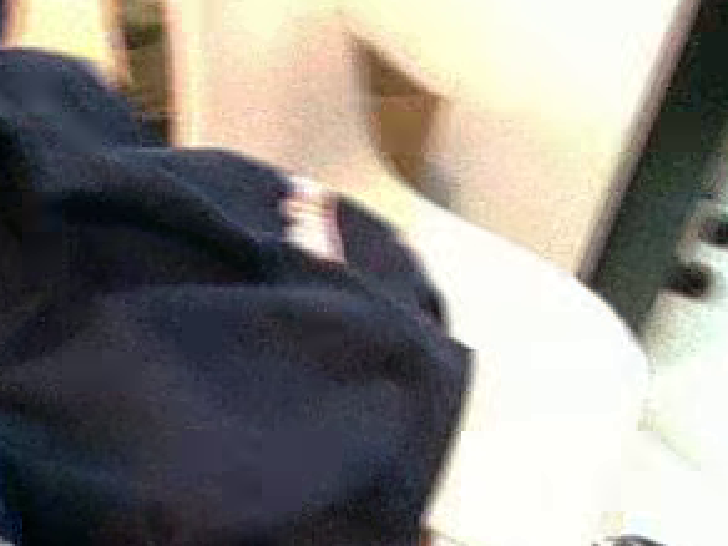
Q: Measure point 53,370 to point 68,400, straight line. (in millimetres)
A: 10 millimetres
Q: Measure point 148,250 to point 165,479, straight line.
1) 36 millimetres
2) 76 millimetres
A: 2
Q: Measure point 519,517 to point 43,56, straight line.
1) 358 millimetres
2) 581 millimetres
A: 2
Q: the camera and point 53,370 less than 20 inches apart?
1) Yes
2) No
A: 1
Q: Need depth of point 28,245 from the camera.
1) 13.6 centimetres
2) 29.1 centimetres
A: 2
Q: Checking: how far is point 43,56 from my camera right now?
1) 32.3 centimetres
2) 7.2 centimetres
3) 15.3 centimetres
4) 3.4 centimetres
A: 1
